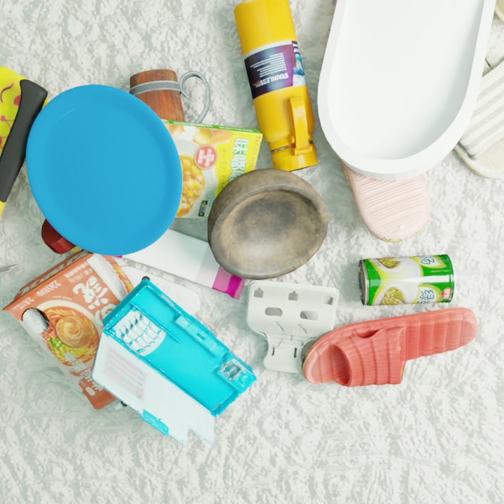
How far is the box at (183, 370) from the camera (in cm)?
89.3
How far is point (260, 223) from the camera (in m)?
0.837
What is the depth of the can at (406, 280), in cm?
88.6
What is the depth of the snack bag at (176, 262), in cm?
94.5
